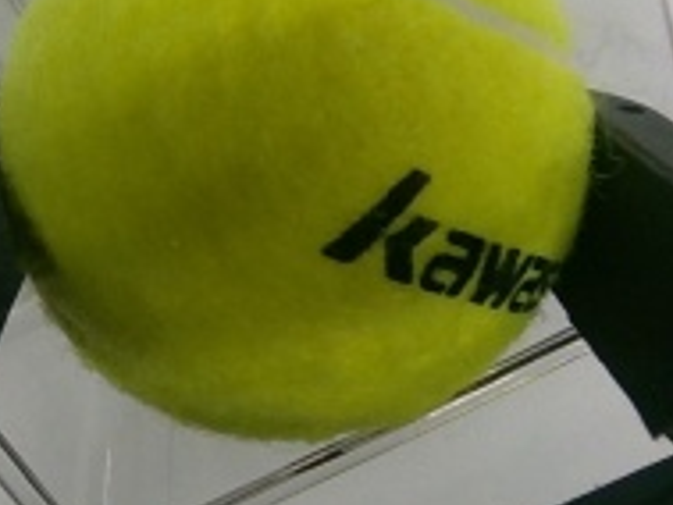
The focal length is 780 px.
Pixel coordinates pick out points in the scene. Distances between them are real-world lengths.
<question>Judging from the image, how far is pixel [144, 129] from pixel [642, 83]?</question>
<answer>0.145 m.</answer>
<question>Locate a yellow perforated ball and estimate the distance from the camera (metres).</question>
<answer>This image doesn't seem to have a yellow perforated ball in it.</answer>
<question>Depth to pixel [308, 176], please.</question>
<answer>0.061 m.</answer>
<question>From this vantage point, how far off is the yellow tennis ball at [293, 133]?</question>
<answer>0.060 m.</answer>
